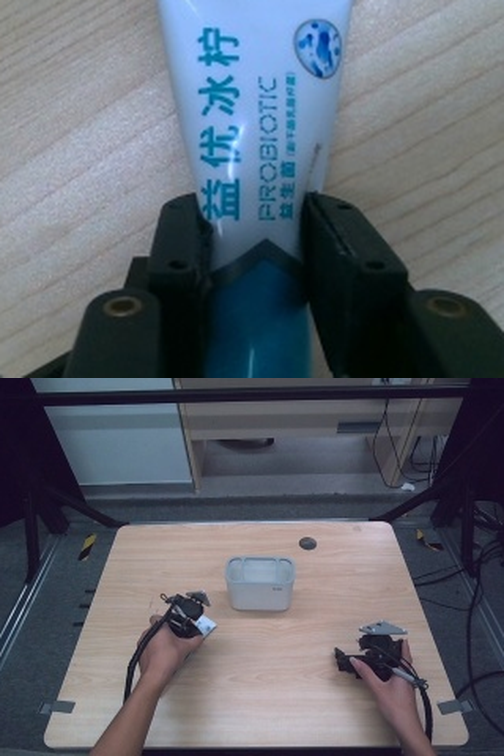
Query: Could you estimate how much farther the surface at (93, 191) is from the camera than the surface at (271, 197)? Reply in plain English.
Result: by 2.8 centimeters
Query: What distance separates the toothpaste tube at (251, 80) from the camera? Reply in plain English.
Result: Its depth is about 8.5 centimeters.
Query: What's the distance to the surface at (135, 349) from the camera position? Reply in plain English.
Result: Looks like 6.0 centimeters.
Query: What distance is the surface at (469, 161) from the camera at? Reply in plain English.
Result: Estimated at 11.7 centimeters.
